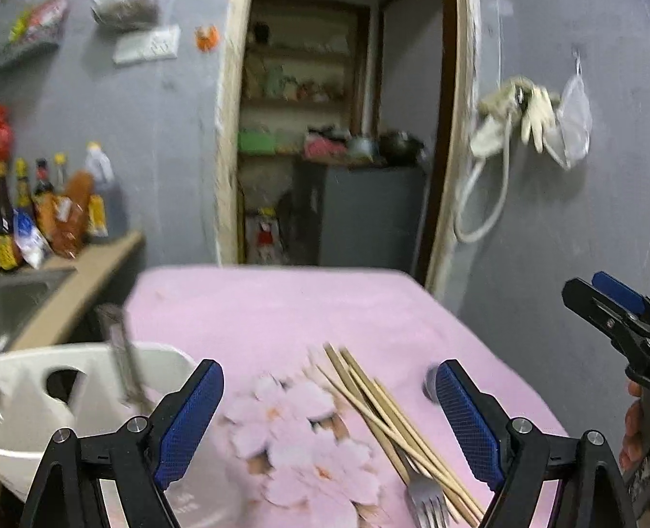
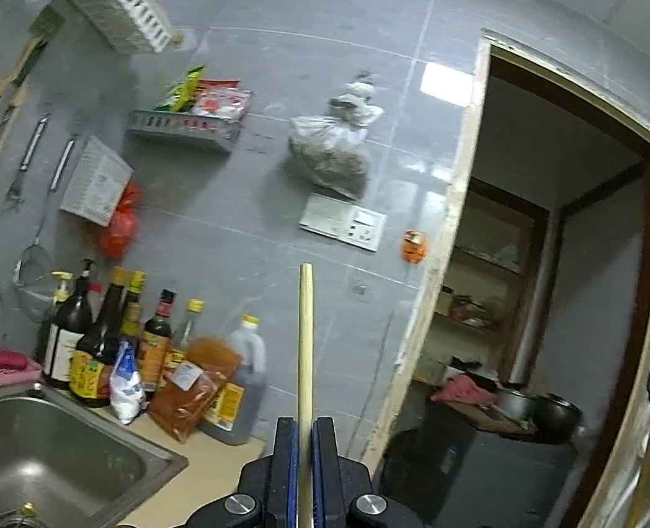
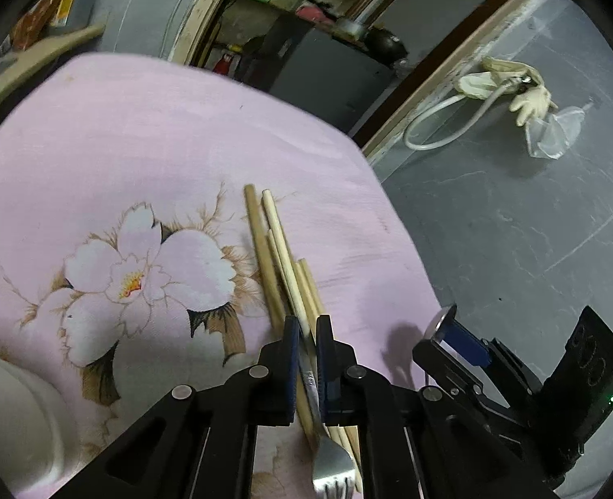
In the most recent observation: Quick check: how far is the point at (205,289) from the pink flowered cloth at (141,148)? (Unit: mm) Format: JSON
{"result_mm": 120}
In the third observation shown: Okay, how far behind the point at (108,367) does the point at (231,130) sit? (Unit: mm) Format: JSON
{"result_mm": 132}
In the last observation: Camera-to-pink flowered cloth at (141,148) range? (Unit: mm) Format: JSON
{"result_mm": 144}
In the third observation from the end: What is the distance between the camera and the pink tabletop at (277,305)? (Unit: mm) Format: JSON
{"result_mm": 394}
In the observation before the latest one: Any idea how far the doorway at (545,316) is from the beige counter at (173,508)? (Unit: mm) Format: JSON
{"result_mm": 1991}
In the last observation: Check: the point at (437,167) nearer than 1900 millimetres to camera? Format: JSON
{"result": true}
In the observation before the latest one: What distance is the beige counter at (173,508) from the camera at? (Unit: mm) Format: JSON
{"result_mm": 382}
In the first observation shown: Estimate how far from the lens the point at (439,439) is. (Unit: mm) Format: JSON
{"result_mm": 214}
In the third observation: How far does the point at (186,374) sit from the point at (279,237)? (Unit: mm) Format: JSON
{"result_mm": 100}
